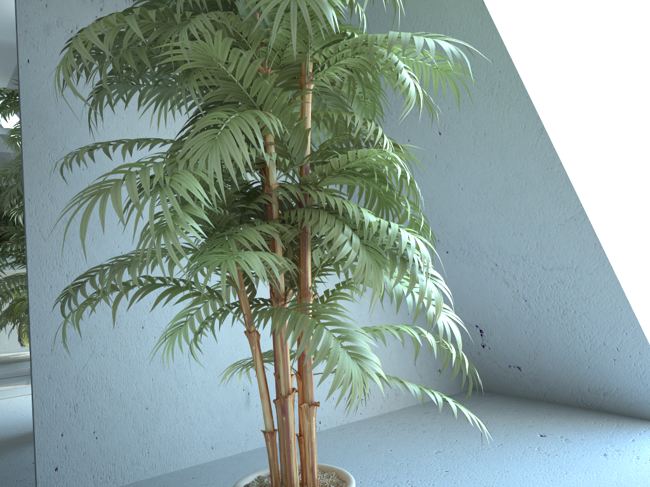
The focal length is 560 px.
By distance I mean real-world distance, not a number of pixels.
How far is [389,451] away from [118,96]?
5.45 feet

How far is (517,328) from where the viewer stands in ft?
8.56

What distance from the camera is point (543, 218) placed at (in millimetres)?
2098

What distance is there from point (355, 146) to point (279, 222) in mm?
381

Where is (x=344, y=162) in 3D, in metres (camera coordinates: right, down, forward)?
(0.04, -0.17, 1.22)

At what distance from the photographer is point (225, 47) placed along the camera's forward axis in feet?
3.48

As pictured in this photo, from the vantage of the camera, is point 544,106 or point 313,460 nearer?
point 313,460

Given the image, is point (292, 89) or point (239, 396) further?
point (239, 396)

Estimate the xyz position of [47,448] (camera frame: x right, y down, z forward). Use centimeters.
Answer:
(-95, 70, 193)

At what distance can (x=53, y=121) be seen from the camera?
201 cm

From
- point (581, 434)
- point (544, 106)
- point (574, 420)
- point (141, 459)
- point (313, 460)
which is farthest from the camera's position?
point (574, 420)

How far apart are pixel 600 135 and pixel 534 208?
1.15 feet

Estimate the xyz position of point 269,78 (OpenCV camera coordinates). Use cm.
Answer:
(-11, -34, 114)

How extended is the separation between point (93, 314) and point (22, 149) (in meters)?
0.62

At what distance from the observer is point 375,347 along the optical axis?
9.23ft

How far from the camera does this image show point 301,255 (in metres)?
1.27

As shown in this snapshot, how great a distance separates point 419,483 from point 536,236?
3.32 feet

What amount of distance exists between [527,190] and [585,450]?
1.00m

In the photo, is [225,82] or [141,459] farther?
[141,459]

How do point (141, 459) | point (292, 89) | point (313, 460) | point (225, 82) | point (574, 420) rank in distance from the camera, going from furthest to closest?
point (574, 420), point (141, 459), point (292, 89), point (313, 460), point (225, 82)

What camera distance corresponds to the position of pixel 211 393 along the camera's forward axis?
2290 mm

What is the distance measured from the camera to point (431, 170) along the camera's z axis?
90.7 inches

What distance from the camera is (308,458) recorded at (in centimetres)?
125
